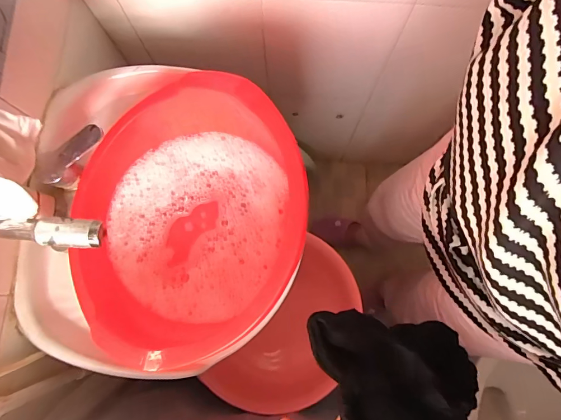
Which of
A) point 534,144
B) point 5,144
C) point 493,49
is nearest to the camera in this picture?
point 534,144

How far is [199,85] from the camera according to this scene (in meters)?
0.486

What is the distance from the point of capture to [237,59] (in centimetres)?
82.6

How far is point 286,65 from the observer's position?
844 millimetres

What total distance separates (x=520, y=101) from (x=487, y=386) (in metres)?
1.108

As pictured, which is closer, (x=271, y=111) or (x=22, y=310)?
(x=271, y=111)

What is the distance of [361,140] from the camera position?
1.188 m

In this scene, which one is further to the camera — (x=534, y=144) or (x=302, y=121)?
(x=302, y=121)

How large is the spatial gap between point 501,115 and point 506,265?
93 millimetres

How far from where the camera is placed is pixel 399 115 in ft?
3.392

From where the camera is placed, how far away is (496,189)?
22.0cm

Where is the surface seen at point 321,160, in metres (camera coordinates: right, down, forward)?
(0.151, -0.182, 1.354)

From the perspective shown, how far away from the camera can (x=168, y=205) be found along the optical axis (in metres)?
0.570

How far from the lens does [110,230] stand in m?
0.561

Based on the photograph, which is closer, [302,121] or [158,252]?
[158,252]

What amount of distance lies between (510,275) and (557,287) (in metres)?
0.034

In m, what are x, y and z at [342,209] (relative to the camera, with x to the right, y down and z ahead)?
(0.226, -0.003, 1.353)

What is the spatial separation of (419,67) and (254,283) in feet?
2.011

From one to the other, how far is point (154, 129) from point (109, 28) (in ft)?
1.103

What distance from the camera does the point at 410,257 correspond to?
4.271ft

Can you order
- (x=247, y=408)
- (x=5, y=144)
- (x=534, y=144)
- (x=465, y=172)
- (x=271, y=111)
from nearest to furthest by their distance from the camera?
(x=534, y=144) < (x=465, y=172) < (x=5, y=144) < (x=271, y=111) < (x=247, y=408)

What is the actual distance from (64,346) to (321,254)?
528 millimetres

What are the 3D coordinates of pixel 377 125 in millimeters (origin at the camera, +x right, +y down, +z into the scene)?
(284, -247, 1090)
